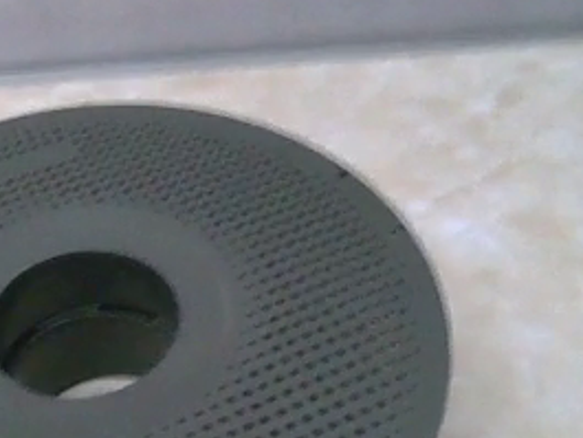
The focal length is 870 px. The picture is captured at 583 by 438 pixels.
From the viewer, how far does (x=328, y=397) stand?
0.22 meters

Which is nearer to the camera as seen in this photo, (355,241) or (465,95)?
(355,241)

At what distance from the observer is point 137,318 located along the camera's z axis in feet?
0.91

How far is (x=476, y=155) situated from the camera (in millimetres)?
400

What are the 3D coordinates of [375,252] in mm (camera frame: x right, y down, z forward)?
(23, 10, 257)

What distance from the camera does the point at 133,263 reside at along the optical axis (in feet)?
0.84

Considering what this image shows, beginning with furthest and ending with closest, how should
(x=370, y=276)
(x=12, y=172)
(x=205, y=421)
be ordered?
(x=12, y=172), (x=370, y=276), (x=205, y=421)

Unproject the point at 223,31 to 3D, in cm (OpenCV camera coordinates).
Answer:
(-3.8, -10.0, 48.2)

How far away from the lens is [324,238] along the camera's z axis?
26.1 centimetres

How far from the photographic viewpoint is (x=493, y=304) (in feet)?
1.10

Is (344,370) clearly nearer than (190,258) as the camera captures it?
Yes

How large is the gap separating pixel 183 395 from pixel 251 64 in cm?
29.0

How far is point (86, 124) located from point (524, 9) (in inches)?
11.38

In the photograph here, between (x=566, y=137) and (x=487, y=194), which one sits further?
(x=566, y=137)

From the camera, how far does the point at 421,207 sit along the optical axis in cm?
37.4

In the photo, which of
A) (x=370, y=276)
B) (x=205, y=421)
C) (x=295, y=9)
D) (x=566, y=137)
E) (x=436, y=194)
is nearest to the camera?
(x=205, y=421)

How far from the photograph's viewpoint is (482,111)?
42.3 cm

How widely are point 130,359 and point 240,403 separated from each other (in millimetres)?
91

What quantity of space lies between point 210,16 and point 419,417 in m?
0.31

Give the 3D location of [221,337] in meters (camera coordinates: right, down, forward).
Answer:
(-0.019, 0.032, 0.232)

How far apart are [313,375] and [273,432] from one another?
0.79 inches

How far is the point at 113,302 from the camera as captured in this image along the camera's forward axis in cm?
27.4

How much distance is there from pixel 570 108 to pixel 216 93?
16.2 cm
